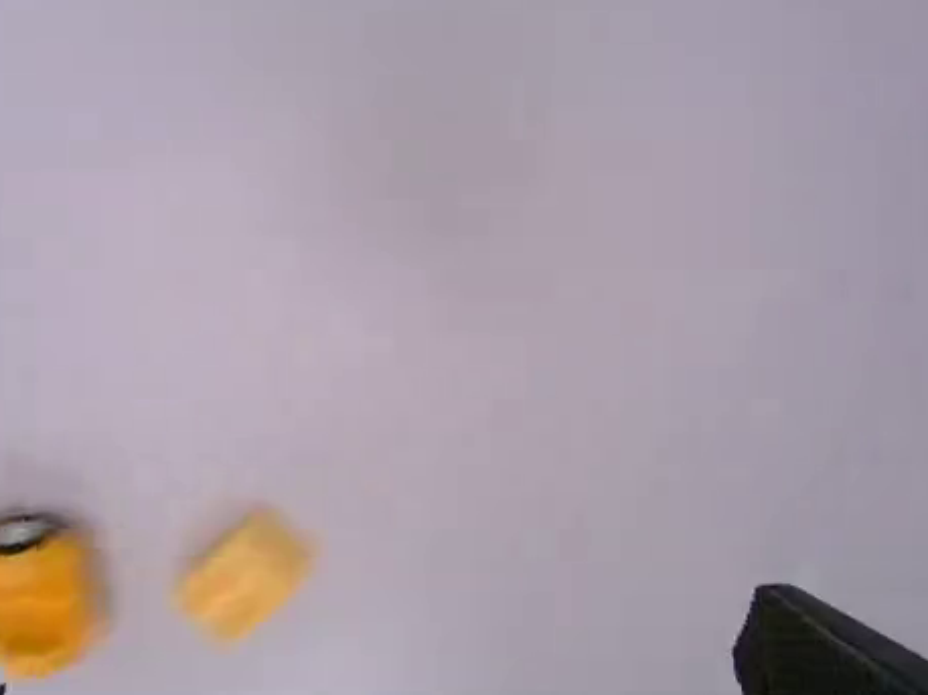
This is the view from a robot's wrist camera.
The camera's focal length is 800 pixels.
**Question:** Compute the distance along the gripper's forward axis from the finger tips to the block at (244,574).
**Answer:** 16.8 centimetres

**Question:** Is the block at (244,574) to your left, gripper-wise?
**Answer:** yep

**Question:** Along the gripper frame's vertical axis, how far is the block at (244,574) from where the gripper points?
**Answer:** down by 14.2 centimetres

